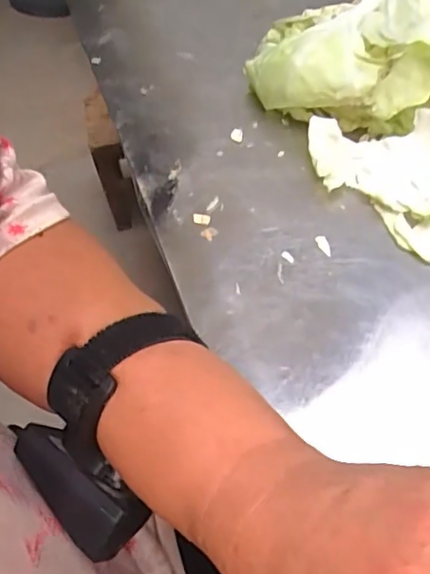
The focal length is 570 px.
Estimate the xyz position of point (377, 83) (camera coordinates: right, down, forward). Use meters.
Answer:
(0.100, -0.125, 0.344)

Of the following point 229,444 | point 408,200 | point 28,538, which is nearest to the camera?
point 229,444

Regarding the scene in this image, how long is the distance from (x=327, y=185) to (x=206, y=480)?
20.2 centimetres

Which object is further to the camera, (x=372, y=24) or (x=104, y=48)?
(x=104, y=48)

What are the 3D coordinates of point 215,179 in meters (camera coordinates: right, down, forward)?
(0.001, -0.069, 0.366)

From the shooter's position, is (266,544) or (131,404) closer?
(266,544)

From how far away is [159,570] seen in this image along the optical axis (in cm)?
40.5

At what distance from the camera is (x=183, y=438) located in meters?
0.22

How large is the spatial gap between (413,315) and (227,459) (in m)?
0.14

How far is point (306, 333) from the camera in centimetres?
29.4

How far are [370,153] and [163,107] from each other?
0.16 m

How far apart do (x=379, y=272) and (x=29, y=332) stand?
185 millimetres

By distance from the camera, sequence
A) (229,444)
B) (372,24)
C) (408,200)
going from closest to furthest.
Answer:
1. (229,444)
2. (408,200)
3. (372,24)

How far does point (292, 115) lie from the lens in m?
0.39

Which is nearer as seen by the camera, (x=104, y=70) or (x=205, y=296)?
(x=205, y=296)

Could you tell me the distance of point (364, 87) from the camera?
348 mm

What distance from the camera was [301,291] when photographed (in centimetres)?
31.0

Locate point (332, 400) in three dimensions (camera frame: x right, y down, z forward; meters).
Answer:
(0.058, 0.056, 0.275)

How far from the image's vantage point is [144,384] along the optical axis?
0.24 metres

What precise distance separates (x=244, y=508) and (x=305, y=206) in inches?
7.74

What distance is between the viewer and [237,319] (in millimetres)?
305

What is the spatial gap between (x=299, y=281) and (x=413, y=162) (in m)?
0.11

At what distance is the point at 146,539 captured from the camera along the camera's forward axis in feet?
1.35
